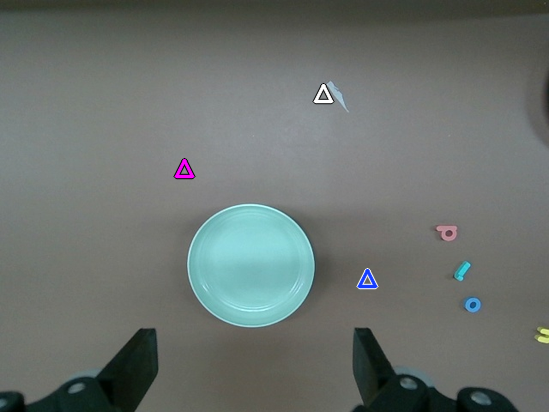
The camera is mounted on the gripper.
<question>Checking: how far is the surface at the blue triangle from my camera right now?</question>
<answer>54.3 centimeters.</answer>
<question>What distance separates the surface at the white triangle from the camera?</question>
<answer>50.6 centimeters.</answer>
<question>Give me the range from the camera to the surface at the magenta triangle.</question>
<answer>52.6 centimeters.</answer>
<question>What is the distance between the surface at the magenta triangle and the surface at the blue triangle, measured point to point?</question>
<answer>34.4 centimeters.</answer>
